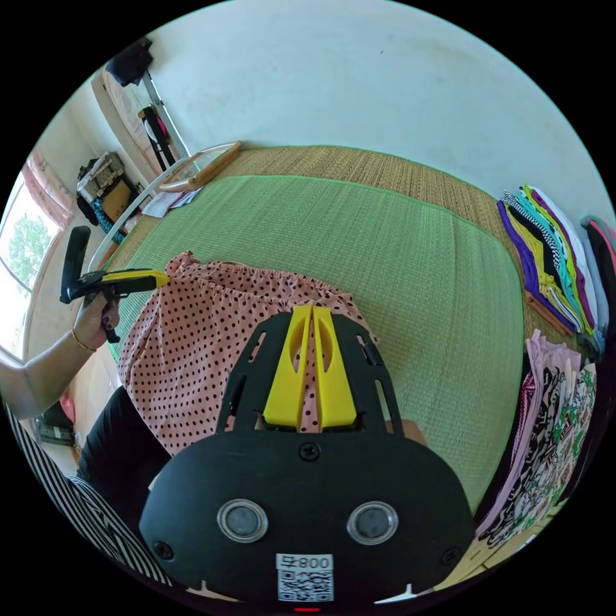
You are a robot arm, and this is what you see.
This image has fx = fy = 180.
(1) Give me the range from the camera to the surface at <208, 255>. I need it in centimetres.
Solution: approx. 51.3 cm
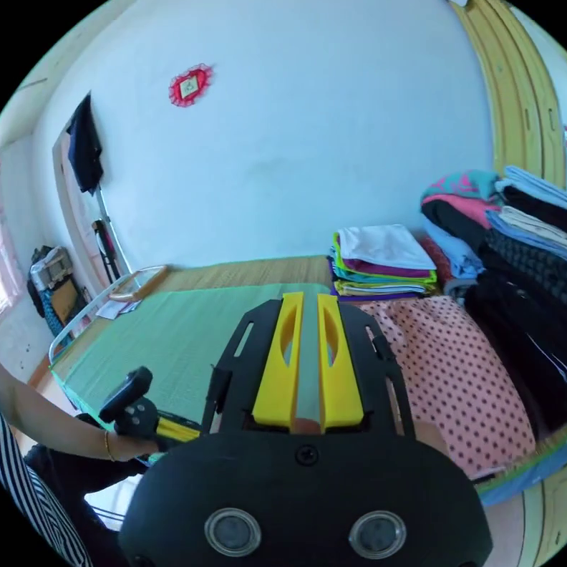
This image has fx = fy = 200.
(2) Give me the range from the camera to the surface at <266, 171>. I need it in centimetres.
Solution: approx. 110.8 cm
